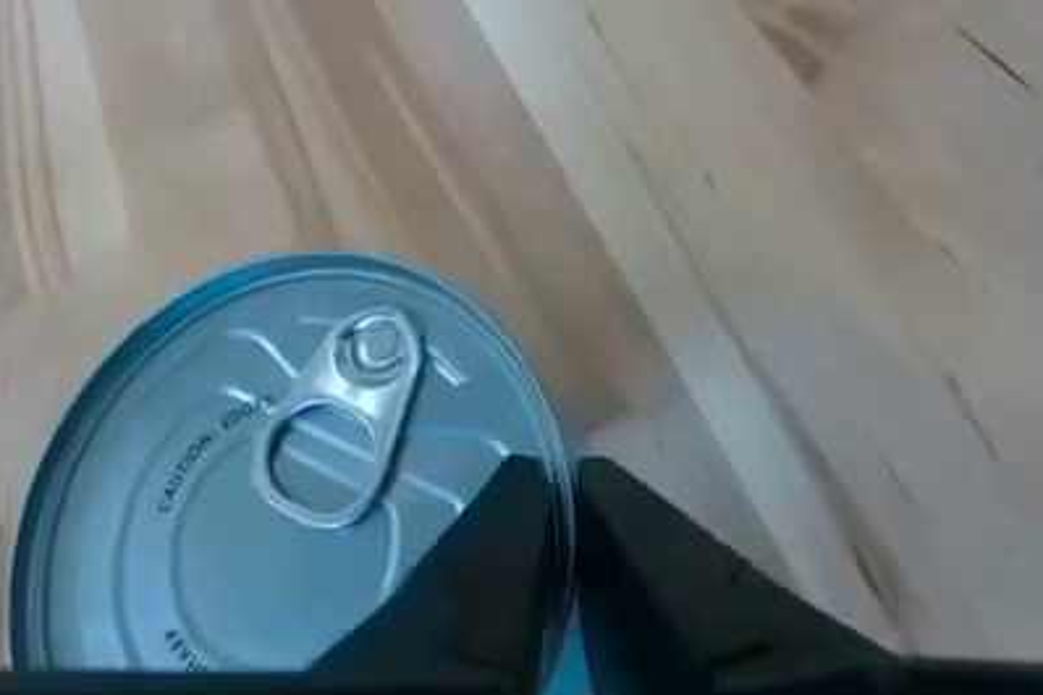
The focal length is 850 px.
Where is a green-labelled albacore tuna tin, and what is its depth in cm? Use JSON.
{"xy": [297, 423], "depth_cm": 12.3}
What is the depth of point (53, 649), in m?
0.12
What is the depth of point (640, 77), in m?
0.14
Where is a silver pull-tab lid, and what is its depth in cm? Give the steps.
Location: (360, 376)
Edge pixels: (285, 512), (410, 324)
Apparent size = √((410 - 285)² + (512 - 324)²) = 226 px
Physical size ≈ 3.1 cm
Depth = focal length × physical size / apparent size = 850 × 3.1 / 226 = 11.7 cm
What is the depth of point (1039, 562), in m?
0.10
